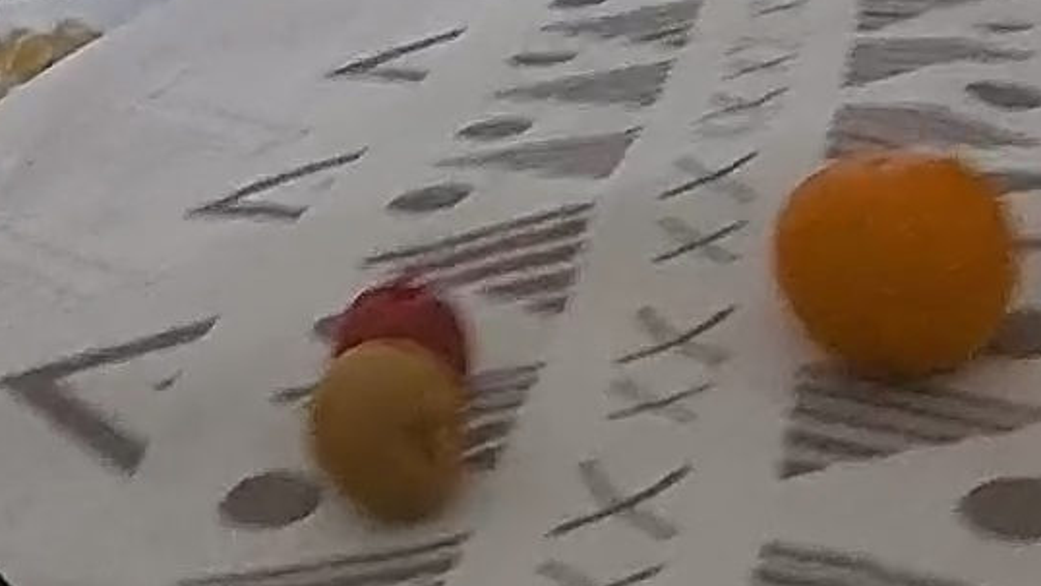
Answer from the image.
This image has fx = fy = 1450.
Using top-left origin pixel coordinates, which of the brownish-green fruit at pixel <386, 430> or the large orange at pixel <896, 263> has the minimum vertical coordinate?
[a] the brownish-green fruit
[b] the large orange
b
Explaining to a person looking back at the camera: is the brownish-green fruit at pixel <386, 430> on their left or right relative to the large orange at pixel <896, 263>?
[a] right
[b] left
a
Which has fewer pixel columns between it and the image's right edge: the large orange at pixel <896, 263> or the brownish-green fruit at pixel <386, 430>?
[a] the brownish-green fruit
[b] the large orange
b
